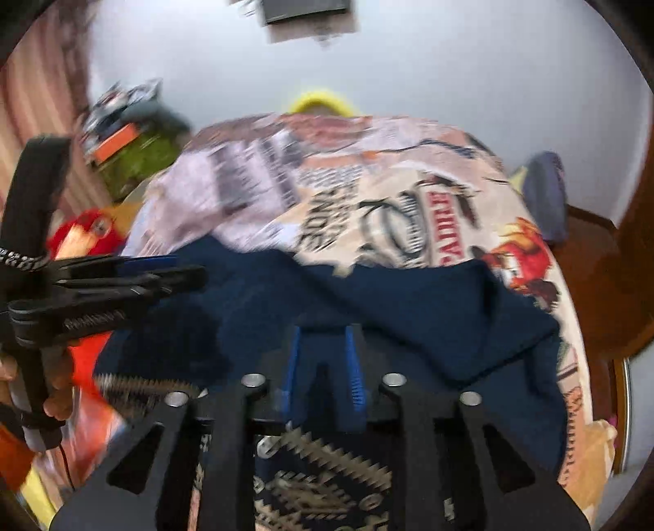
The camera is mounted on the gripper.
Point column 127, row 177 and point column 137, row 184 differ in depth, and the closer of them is point column 137, row 184.
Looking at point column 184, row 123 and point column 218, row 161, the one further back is point column 184, row 123.
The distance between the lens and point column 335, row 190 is 40.2cm.
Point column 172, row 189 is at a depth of 40.6cm.
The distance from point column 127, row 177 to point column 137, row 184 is 30.4cm.
